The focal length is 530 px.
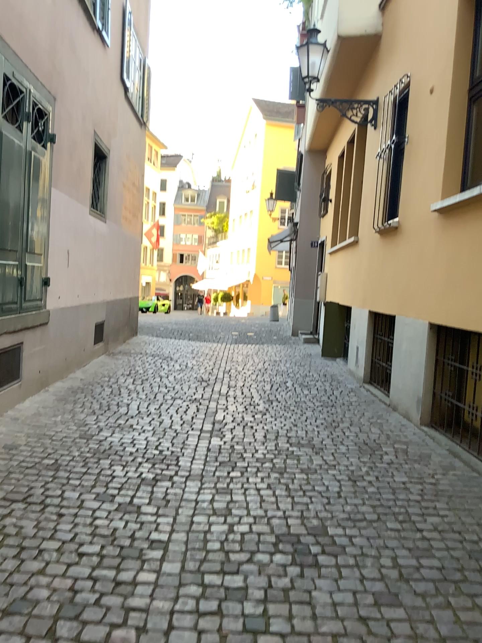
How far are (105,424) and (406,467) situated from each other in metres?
2.42

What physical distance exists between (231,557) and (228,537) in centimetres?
20

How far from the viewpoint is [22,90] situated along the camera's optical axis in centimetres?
459

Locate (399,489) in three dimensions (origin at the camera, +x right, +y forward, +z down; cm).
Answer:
(101, 339, 112)

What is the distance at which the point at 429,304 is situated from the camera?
16.0 feet

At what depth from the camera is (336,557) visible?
2.52 metres

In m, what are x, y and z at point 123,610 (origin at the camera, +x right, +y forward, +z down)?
(-0.46, 2.07, 1.15)

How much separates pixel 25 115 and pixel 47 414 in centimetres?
265

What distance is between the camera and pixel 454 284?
459 cm

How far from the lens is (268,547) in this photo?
2.60 metres

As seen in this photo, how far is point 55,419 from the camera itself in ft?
14.6

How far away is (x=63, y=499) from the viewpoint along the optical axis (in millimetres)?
3021

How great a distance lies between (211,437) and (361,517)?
1.68 metres

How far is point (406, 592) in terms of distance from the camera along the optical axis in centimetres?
226

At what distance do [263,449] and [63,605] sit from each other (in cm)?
222

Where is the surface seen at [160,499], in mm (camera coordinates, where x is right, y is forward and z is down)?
(-468, 3137, 1093)

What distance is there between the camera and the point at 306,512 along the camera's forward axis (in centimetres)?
302
